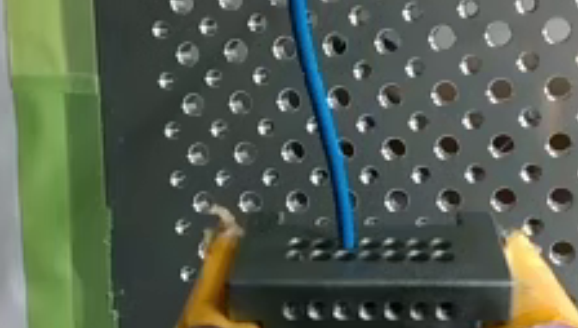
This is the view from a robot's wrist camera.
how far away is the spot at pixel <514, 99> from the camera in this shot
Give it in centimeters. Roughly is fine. 27
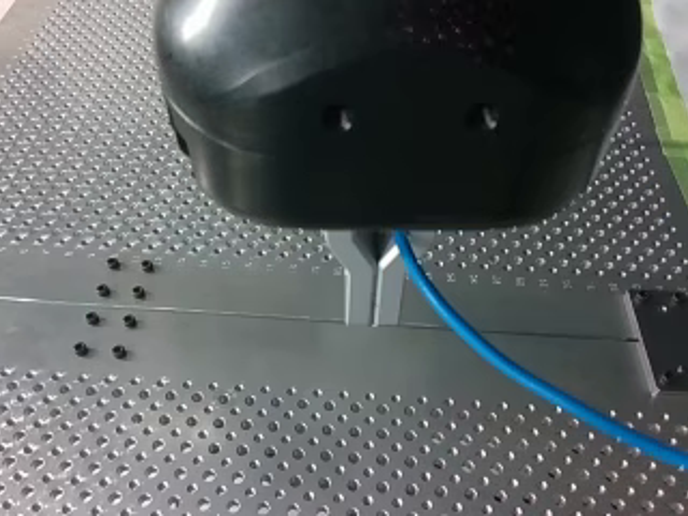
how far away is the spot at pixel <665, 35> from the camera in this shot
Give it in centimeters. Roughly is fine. 87
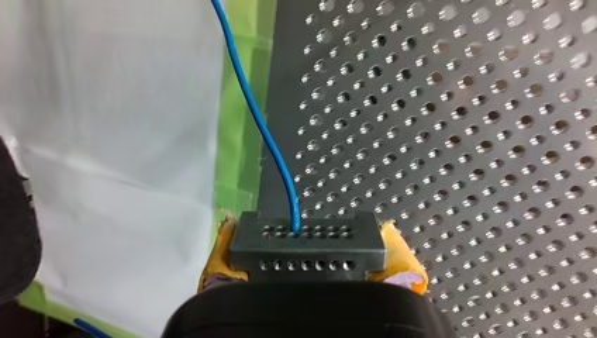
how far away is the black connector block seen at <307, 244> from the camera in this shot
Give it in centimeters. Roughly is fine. 11
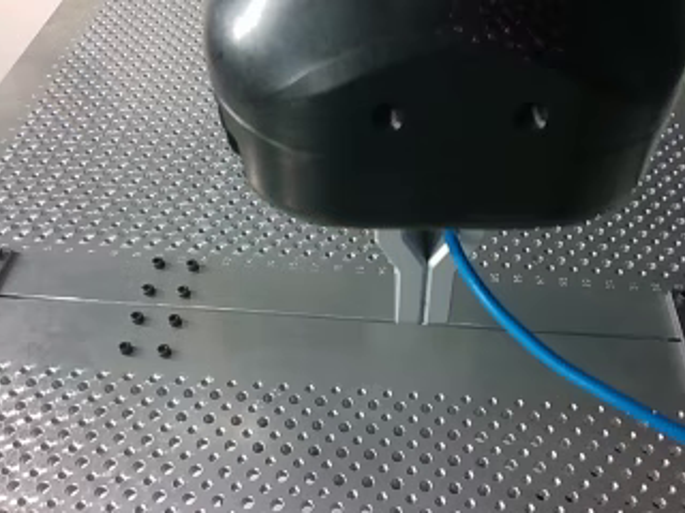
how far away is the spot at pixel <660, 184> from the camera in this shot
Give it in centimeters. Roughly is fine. 65
